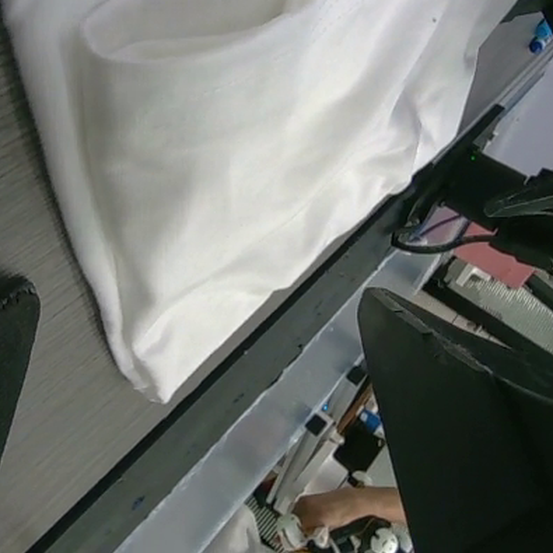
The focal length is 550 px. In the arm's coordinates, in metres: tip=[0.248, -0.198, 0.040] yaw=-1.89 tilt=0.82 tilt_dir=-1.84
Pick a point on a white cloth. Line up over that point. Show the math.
White cloth: pixel (270, 69)
Where the gripper would land: (161, 260)
Gap right in the picture ≈ 0.033 m
Gap up in the picture ≈ 0.050 m
Picture right, in the arm's axes = (cos(yaw), sin(yaw)) = (cos(-1.89), sin(-1.89)) = (-0.314, -0.949)
Picture up, in the arm's axes = (-sin(yaw), cos(yaw)) = (0.949, -0.314)
Move = gap right × picture right + gap up × picture up = 0.033 × (-0.314, -0.949) + 0.050 × (0.949, -0.314) = (0.037, -0.047) m
Goal = tip + move = (0.248, -0.198) + (0.037, -0.047) = (0.285, -0.245) m
Length of the move = √(0.037² + (-0.047)²) = 0.060 m
Lined up before moving (within 0.02 m)? 0.060 ≥ 0.02, so no
